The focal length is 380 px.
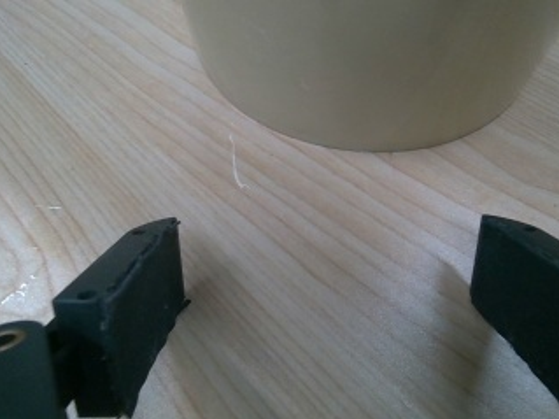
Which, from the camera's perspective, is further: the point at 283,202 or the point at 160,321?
the point at 283,202

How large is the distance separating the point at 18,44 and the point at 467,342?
0.634ft

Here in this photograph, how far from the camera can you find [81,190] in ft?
0.396

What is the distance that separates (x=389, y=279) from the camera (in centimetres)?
10.3

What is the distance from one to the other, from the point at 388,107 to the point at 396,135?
1.3 centimetres

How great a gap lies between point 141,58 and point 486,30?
0.121 meters

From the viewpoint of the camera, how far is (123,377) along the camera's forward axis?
2.41 inches

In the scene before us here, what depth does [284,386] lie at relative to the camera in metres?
0.091

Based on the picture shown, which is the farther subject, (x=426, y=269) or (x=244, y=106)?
(x=244, y=106)

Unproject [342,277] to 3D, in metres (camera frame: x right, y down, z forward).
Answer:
(0.017, 0.019, 0.104)

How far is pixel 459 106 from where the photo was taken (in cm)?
11.0

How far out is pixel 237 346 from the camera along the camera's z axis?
0.316 feet

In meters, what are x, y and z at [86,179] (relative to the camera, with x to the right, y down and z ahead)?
(-0.061, -0.009, 0.123)

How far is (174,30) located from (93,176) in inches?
2.91

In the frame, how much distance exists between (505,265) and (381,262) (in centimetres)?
3.6

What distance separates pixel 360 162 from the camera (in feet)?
0.403

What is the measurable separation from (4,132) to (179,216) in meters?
0.073

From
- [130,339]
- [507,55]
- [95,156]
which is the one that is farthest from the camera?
[95,156]

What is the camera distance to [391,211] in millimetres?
114

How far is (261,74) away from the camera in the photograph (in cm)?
11.3

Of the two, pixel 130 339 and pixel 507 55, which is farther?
pixel 507 55

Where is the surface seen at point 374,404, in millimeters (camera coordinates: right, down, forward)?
(22, 46, 89)

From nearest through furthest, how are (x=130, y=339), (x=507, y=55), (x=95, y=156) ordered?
(x=130, y=339), (x=507, y=55), (x=95, y=156)
